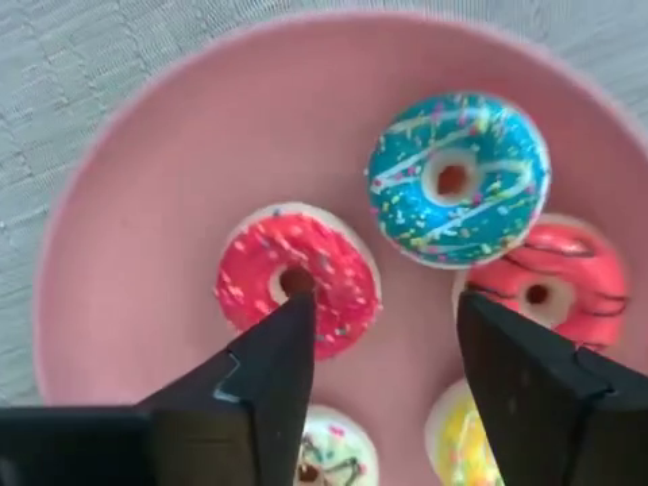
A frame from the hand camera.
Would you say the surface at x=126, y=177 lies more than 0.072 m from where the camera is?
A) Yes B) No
A)
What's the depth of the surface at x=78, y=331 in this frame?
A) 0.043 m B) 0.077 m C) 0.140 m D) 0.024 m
C)
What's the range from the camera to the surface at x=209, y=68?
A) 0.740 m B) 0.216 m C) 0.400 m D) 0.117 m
D)
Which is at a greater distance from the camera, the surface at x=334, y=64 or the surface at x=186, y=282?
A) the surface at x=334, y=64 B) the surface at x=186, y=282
B)
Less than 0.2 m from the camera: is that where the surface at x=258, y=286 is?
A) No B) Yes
B)
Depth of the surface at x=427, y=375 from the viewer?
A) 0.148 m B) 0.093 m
A)
